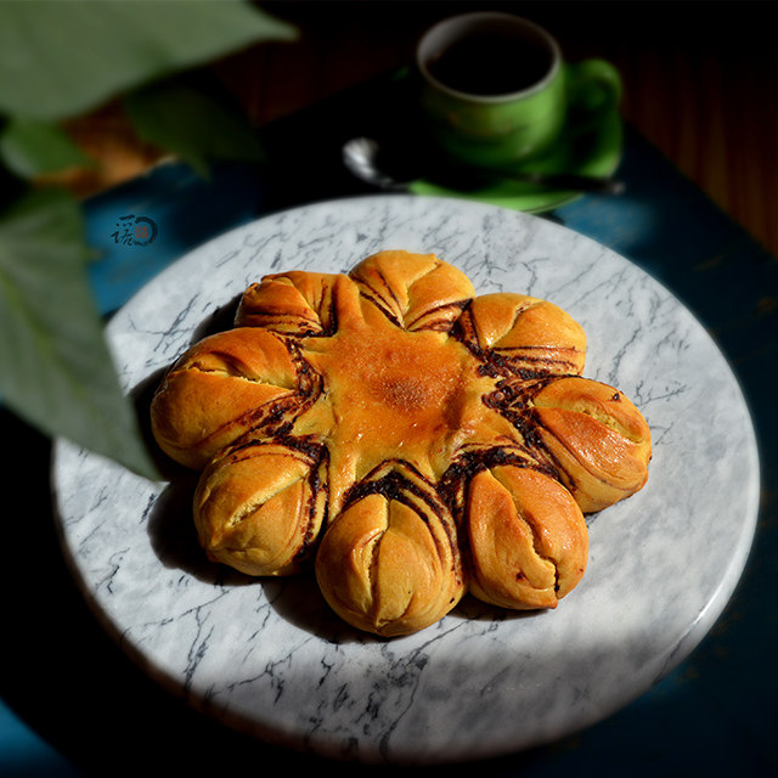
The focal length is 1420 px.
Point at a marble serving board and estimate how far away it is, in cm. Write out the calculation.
Location: (475, 643)
Endpoints: (72, 565), (757, 468)
Span in the image = sqrt((757 - 72)**2 + (565 - 468)**2) = 692 px
Physical span ~ 29.9 cm
Distance = focal length * physical span / span in the image = 1420 * 29.9 / 692 = 61.4 cm
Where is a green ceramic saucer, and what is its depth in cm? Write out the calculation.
Location: (565, 156)
Endpoints: (415, 192), (621, 127)
Span in the image = sqrt((621 - 415)**2 + (192 - 127)**2) = 216 px
Physical span ~ 12.3 cm
Distance = focal length * physical span / span in the image = 1420 * 12.3 / 216 = 80.9 cm
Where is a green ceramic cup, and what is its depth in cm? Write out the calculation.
Location: (501, 88)
Endpoints: (421, 83), (618, 92)
Span in the image = sqrt((618 - 421)**2 + (92 - 83)**2) = 197 px
Physical span ~ 10.8 cm
Distance = focal length * physical span / span in the image = 1420 * 10.8 / 197 = 77.8 cm
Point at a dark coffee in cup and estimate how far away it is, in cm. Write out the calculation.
Location: (491, 63)
Endpoints: (427, 67), (553, 61)
Span in the image = sqrt((553 - 427)**2 + (67 - 61)**2) = 126 px
Physical span ~ 7.0 cm
Distance = focal length * physical span / span in the image = 1420 * 7.0 / 126 = 78.9 cm
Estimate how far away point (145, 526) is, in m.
0.627
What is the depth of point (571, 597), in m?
0.606
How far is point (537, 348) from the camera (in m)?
0.631
